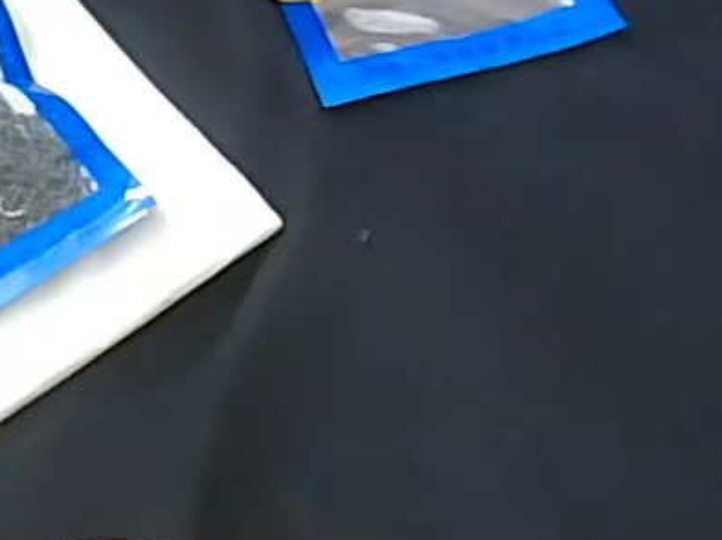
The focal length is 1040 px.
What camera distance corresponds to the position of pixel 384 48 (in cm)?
32.0

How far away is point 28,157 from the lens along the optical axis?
0.284 metres

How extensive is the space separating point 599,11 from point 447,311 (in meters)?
0.114

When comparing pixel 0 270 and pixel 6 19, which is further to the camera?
pixel 6 19

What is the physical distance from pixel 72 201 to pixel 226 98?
0.185ft

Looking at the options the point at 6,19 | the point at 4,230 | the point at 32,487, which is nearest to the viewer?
the point at 32,487

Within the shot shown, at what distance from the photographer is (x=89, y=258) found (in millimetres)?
276

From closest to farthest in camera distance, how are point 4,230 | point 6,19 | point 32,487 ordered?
point 32,487, point 4,230, point 6,19

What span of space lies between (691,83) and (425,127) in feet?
0.270

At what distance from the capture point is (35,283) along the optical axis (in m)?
0.272

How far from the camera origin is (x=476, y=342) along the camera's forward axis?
27.9cm

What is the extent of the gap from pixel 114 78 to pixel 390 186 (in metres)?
0.091

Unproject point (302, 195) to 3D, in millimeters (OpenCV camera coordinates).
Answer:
(-16, -21, 285)

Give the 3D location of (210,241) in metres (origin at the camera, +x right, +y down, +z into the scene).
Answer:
(-0.040, -0.008, 0.278)

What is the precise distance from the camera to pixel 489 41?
0.321 meters

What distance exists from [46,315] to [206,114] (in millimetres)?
75

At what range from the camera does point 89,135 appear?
11.52 inches

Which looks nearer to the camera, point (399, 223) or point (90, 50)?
point (399, 223)

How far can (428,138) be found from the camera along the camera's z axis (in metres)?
0.305

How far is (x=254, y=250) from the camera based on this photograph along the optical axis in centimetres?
27.8

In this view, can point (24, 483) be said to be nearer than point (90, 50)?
Yes

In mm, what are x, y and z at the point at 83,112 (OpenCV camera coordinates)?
(-80, -46, 300)
